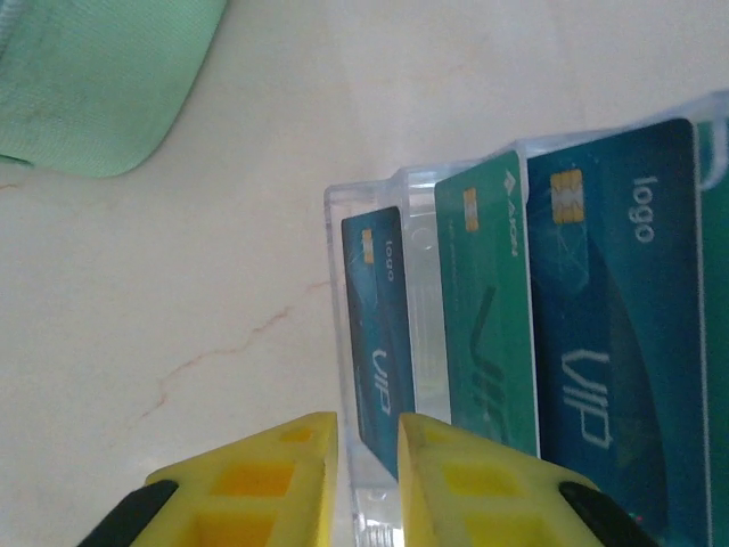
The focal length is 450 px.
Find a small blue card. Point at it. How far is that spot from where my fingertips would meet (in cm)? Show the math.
Where the fingertips would meet: at (368, 433), depth ≈ 9.4 cm
Small blue card: at (379, 331), depth ≈ 14.2 cm
Forward = object depth − fingertip depth = 14.2 − 9.4 = 4.8 cm
Right of the fingertips ≈ 0.4 cm
Down from the fingertips ≈ -1.5 cm
Total distance = √(forward² + right² + down²) = √(4.8² + 0.4² + (-1.5)²) = 5.0 cm
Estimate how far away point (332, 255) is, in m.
0.17
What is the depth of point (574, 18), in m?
0.16
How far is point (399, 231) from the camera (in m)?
0.13
